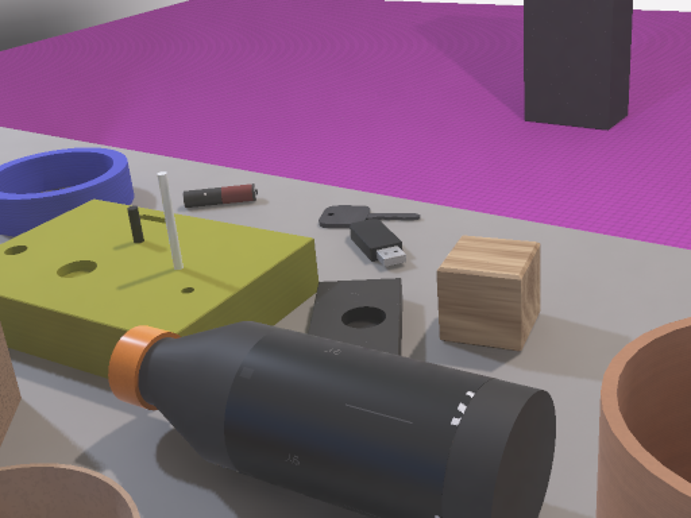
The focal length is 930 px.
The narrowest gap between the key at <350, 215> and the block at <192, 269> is 6.6 cm.
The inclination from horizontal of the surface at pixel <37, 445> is 0°.
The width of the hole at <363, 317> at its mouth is 2.0 cm.
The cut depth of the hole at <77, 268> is 0.5 cm.
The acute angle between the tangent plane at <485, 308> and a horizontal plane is 90°.
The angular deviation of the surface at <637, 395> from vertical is 0°.
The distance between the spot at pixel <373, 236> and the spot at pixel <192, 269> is 10.8 cm.
